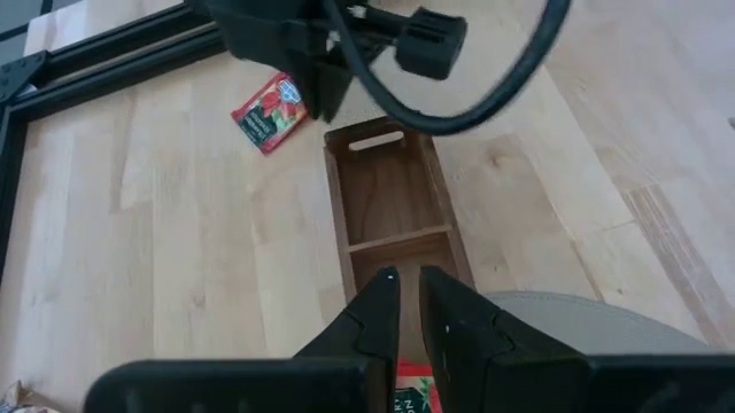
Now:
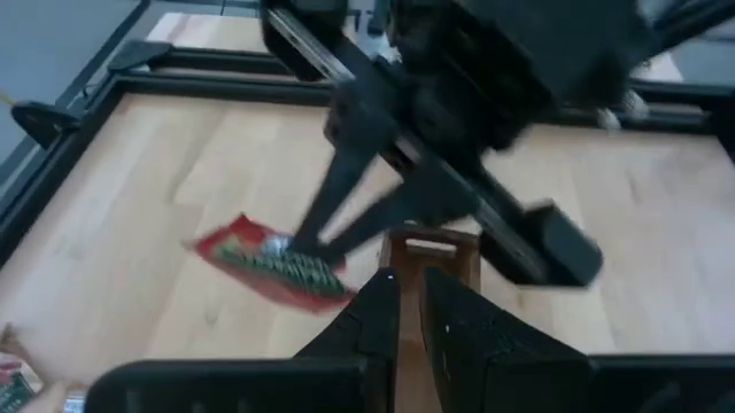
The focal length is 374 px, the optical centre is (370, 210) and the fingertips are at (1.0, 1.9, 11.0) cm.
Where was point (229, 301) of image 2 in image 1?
[210, 275]
